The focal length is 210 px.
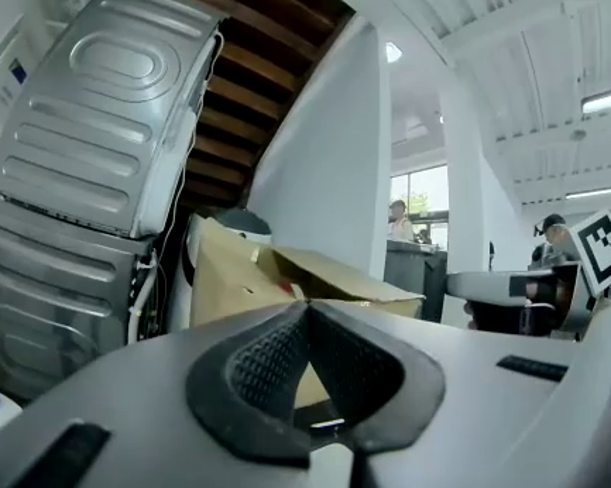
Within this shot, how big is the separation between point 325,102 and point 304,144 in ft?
1.16

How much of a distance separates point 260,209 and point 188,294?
1.09 meters

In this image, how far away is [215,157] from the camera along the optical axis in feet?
5.62

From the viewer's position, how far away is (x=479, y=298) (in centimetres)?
17.7

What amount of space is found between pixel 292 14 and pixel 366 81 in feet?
2.31

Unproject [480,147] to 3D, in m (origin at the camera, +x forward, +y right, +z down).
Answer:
(1.234, 1.340, -0.668)

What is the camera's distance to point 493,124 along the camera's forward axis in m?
1.84

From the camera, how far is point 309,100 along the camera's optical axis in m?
1.51

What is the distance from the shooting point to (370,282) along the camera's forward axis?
2.250 ft

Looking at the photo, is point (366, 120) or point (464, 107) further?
point (464, 107)

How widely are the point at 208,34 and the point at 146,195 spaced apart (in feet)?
1.89

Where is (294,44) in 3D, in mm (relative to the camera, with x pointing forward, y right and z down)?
(1057, -74, -1352)

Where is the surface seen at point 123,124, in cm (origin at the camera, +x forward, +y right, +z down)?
(39.3, -48.1, -28.8)

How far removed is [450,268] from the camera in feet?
4.32

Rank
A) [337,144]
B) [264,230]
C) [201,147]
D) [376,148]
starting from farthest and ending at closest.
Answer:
1. [201,147]
2. [264,230]
3. [337,144]
4. [376,148]

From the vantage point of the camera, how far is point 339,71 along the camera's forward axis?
121.0cm

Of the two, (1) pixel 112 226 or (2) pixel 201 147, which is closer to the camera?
(1) pixel 112 226

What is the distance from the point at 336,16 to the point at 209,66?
1064mm

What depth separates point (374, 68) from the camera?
919 millimetres

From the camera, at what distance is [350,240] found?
38.11 inches

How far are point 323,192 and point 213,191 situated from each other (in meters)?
1.38

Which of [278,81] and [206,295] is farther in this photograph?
[278,81]

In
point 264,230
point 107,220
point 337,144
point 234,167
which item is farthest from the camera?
point 234,167
